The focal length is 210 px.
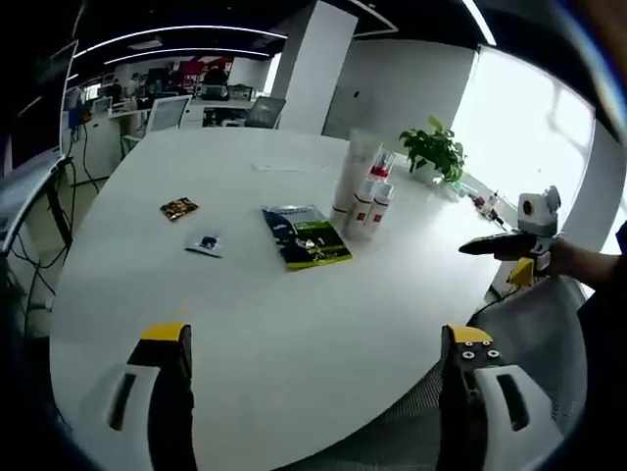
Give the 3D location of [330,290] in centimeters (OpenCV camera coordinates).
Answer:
(1.8, 7.6, 27.5)

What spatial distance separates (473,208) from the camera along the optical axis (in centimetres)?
100.6

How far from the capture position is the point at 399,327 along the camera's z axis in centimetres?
24.9

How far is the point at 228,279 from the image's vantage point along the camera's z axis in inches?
9.62

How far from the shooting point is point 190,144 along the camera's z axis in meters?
0.59

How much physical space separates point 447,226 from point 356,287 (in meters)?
0.49

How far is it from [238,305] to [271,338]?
0.06m

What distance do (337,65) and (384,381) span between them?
3338 millimetres

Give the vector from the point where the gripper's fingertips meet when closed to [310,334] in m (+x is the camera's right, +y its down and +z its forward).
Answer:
(-0.006, 0.062, 0.092)

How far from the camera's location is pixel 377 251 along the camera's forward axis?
37.5 centimetres

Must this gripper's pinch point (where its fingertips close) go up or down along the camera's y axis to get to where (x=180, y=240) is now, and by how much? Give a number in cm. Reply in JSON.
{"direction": "up", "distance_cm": 4.1}

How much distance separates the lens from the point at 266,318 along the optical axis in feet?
0.71

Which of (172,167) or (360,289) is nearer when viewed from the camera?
(360,289)

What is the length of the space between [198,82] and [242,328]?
168.67 inches

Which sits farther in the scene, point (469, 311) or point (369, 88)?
point (369, 88)

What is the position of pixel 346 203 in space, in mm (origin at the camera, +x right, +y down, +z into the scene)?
(53, -57, 376)

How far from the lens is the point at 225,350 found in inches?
6.81

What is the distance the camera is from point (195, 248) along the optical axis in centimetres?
26.4

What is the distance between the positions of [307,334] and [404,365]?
12.9 cm

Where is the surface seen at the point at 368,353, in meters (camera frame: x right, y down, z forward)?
(0.060, 0.140, 0.210)

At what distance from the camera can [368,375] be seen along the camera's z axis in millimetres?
187

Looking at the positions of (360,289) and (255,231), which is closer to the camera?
(360,289)

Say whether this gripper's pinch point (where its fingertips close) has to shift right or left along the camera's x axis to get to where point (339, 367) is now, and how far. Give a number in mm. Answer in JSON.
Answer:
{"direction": "right", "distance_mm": 26}

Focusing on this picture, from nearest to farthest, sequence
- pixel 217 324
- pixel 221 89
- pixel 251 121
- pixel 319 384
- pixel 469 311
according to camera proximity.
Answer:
pixel 319 384 → pixel 217 324 → pixel 469 311 → pixel 251 121 → pixel 221 89

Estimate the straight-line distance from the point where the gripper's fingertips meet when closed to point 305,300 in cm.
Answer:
13.2

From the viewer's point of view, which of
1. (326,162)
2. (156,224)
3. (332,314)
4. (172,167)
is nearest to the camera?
(332,314)

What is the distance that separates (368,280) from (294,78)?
2.90 meters
